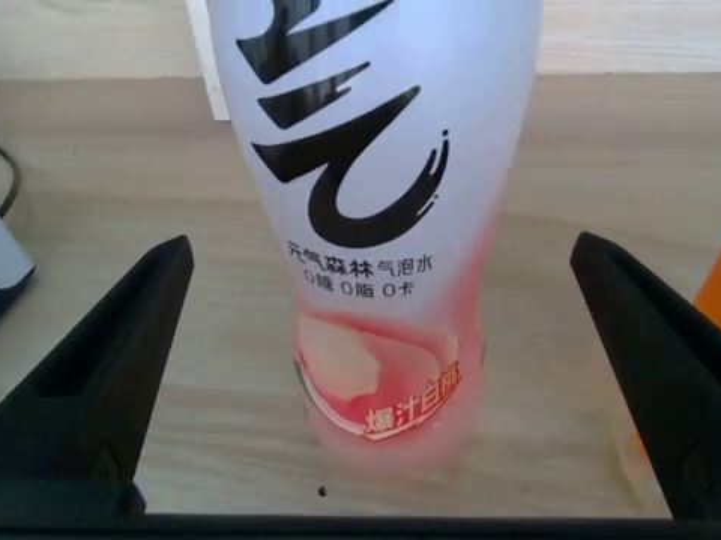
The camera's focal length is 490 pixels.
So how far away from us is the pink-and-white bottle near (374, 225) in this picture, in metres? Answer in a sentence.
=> Along the camera's viewing axis, the pink-and-white bottle near (374, 225) is 0.095 m out.
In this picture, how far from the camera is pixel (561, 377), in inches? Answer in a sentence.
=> The range from the camera to pixel (561, 377) is 8.2 in.
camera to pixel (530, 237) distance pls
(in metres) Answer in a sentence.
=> The distance between the lens and pixel (530, 237) is 0.277 m.
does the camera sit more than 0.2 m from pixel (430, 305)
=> No.
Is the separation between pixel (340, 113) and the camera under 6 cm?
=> No.
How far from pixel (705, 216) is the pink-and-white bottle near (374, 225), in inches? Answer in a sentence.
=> The distance of the pink-and-white bottle near (374, 225) from pixel (705, 216) is about 10.7 in.
